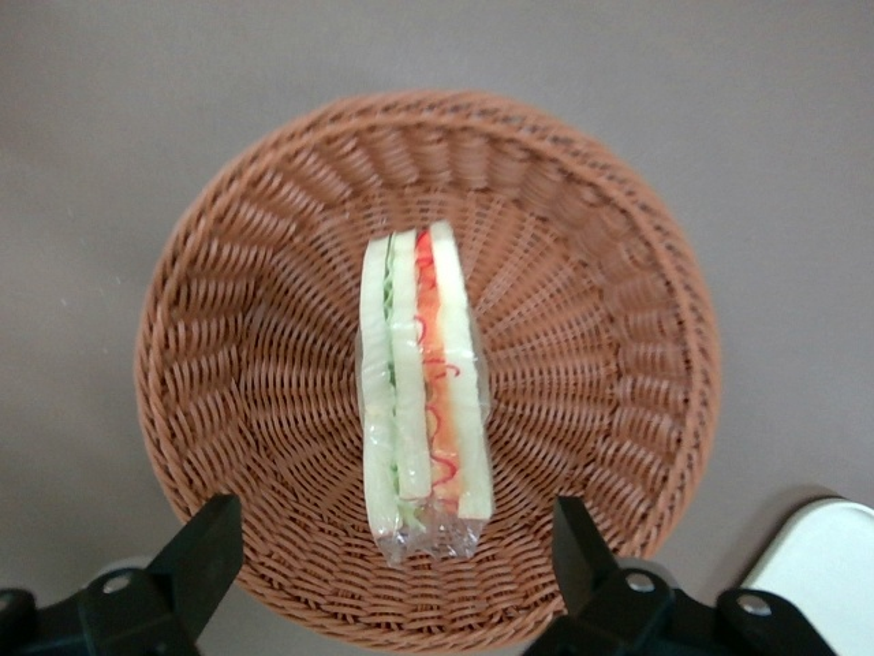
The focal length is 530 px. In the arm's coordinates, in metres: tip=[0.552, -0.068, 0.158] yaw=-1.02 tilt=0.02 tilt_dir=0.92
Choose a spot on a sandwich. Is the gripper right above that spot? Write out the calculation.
Sandwich: at (419, 391)
Going straight down, the gripper lands at: (408, 460)
Offset right in the image ≈ 0.004 m
Offset up in the image ≈ 0.022 m
Image right, in the arm's axes = (cos(yaw), sin(yaw)) = (cos(-1.02), sin(-1.02)) = (0.523, -0.852)
Image up, in the arm's axes = (-sin(yaw), cos(yaw)) = (0.852, 0.523)
Move = offset right × image right + offset up × image up = 0.004 × (0.523, -0.852) + 0.022 × (0.852, 0.523) = (0.021, 0.008) m
New position = tip + move = (0.552, -0.068) + (0.021, 0.008) = (0.573, -0.060) m
Length of the move = √(0.021² + 0.008²) = 0.022 m
Lined up (within 0.02 m)? 0.022 ≥ 0.02, so no
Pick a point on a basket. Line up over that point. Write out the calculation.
Basket: at (246, 368)
Going straight down, the gripper lands at: (408, 460)
Offset right in the image ≈ -0.100 m
Offset up in the image ≈ 0.012 m
Image right, in the arm's axes = (cos(yaw), sin(yaw)) = (cos(-1.02), sin(-1.02)) = (0.523, -0.852)
Image up, in the arm's axes = (-sin(yaw), cos(yaw)) = (0.852, 0.523)
Move = offset right × image right + offset up × image up = -0.100 × (0.523, -0.852) + 0.012 × (0.852, 0.523) = (-0.042, 0.091) m
New position = tip + move = (0.552, -0.068) + (-0.042, 0.091) = (0.510, 0.023) m
Length of the move = √((-0.042)² + 0.091²) = 0.100 m
Already lined up (within 0.02 m)? 0.100 ≥ 0.02, so no
